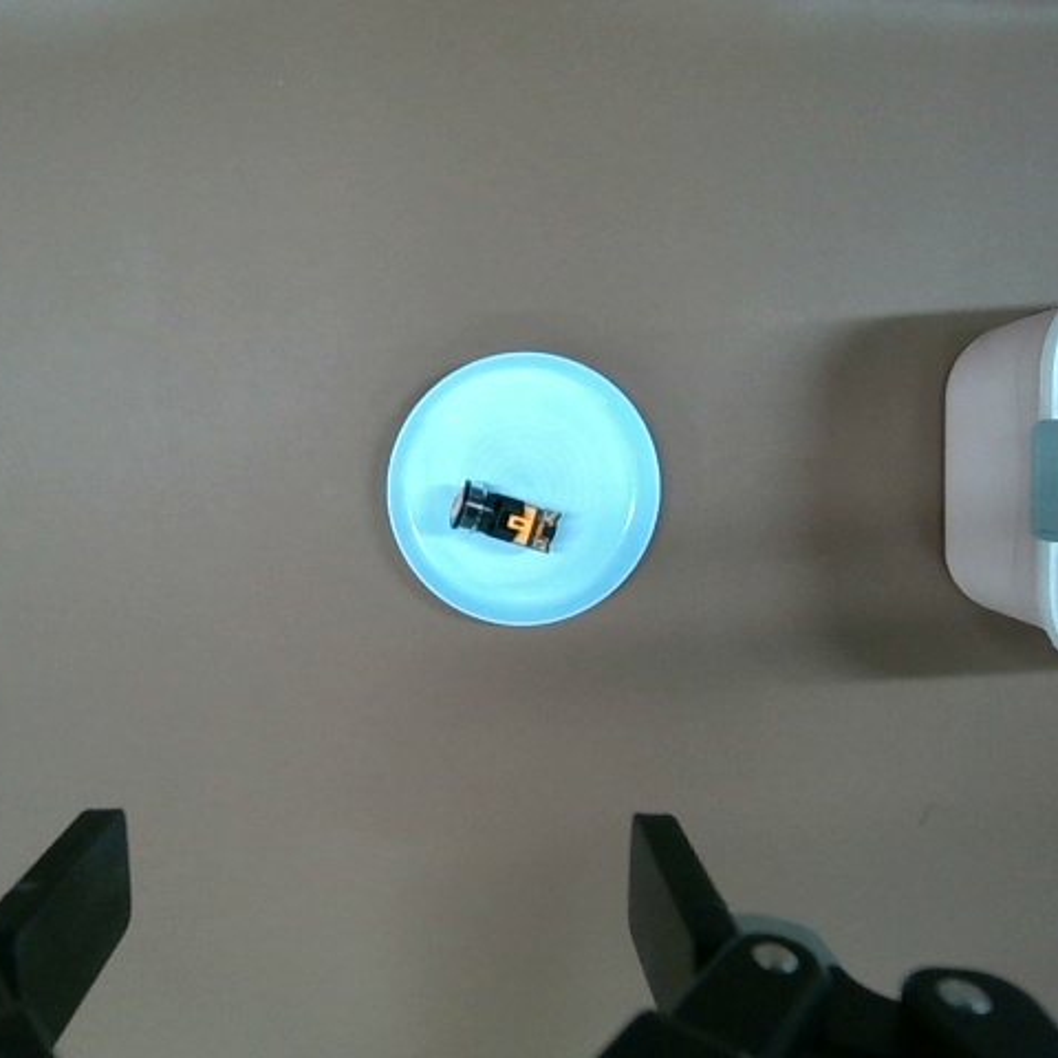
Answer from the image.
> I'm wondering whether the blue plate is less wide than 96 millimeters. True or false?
false
